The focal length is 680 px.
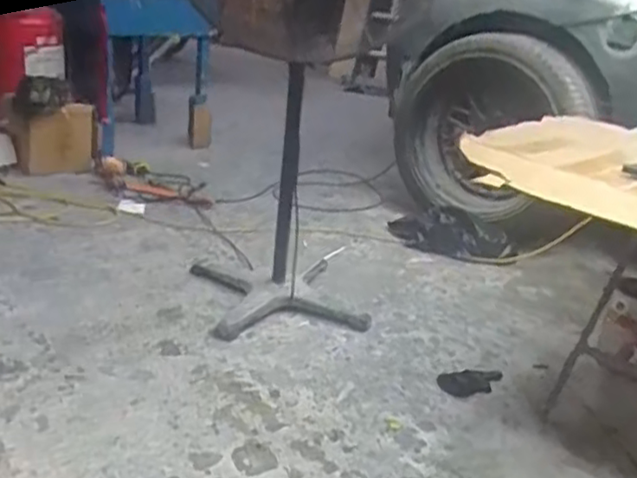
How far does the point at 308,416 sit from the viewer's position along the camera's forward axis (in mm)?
1370

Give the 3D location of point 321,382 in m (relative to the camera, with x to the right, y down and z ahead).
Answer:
(0.007, 0.312, 1.493)

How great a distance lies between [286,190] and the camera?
6.124 ft

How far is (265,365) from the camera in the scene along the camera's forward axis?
1.524m

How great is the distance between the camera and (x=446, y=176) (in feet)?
8.513

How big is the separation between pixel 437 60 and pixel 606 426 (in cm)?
154.4

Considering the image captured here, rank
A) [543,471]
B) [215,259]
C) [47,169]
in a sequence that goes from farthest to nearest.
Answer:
[47,169], [215,259], [543,471]

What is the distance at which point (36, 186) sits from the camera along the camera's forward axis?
2.222m

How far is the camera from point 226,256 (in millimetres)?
2067

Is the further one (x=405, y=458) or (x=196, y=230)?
(x=196, y=230)

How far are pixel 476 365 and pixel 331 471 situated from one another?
0.546 meters

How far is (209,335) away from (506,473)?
717mm

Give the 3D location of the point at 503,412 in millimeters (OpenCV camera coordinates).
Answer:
(395, 371, 1460)

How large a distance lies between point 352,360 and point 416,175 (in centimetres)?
124.3

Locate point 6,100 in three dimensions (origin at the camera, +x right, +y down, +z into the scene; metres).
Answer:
(-0.923, -0.409, 2.037)

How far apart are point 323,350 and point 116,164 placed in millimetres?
1232

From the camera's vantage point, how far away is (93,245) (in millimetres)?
1870

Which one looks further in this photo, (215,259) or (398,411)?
(215,259)

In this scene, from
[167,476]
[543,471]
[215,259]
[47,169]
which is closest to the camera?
[167,476]

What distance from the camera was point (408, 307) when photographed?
1867mm

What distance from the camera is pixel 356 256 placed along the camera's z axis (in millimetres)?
2173

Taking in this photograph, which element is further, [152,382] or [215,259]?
[215,259]

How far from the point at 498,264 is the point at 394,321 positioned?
22.49 inches
